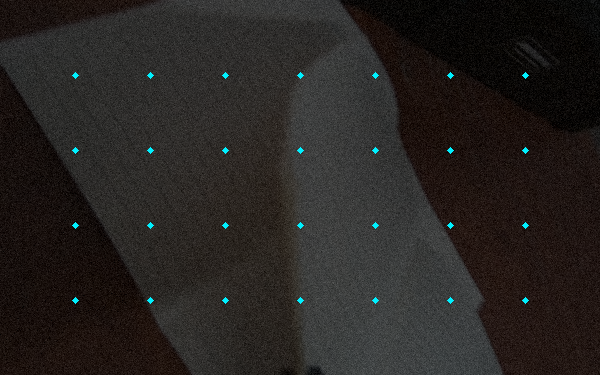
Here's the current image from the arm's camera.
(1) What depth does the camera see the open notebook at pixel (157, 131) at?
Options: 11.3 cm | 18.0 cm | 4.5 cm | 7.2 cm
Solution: 18.0 cm
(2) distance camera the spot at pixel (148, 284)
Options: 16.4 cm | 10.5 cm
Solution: 16.4 cm
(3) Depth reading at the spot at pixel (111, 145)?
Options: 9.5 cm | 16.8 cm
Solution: 16.8 cm
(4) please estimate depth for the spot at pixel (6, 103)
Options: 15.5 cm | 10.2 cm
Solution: 15.5 cm
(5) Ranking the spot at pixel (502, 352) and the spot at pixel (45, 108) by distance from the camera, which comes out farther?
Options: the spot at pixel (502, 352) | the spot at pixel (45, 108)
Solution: the spot at pixel (502, 352)
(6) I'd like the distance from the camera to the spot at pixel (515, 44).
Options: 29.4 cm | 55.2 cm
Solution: 29.4 cm
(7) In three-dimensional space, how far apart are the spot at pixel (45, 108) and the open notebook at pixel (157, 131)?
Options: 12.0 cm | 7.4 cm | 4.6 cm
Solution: 4.6 cm
